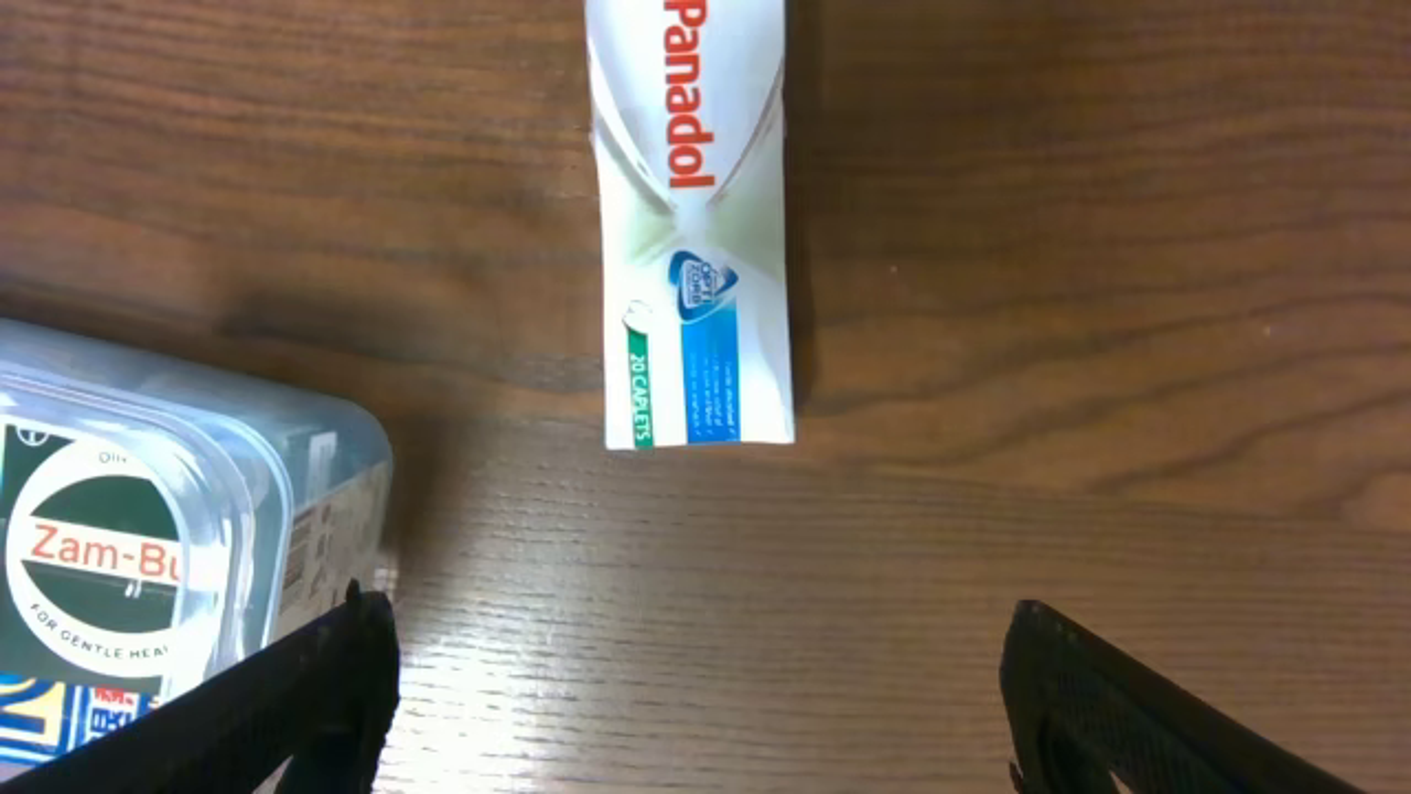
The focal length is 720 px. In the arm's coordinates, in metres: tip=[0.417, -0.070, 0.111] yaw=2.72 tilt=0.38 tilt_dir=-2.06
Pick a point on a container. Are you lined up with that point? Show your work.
Container: pixel (199, 477)
Going straight down, the gripper lands at: (689, 491)
Error right in the picture ~ -0.107 m
Error up in the picture ~ 0.012 m
Picture right, in the arm's axes = (cos(yaw), sin(yaw)) = (cos(2.72), sin(2.72)) = (-0.912, 0.409)
Picture up, in the arm's axes = (-sin(yaw), cos(yaw)) = (-0.409, -0.912)
Move = error right * picture right + error up * picture up = -0.107 * (-0.912, 0.409) + 0.012 * (-0.409, -0.912) = (0.093, -0.055) m
New position = tip + move = (0.417, -0.070) + (0.093, -0.055) = (0.510, -0.125) m
Distance to move = sqrt(0.093**2 + (-0.055)**2) = 0.108 m
Lined up (within 0.02 m)? 0.108 >= 0.02, so no
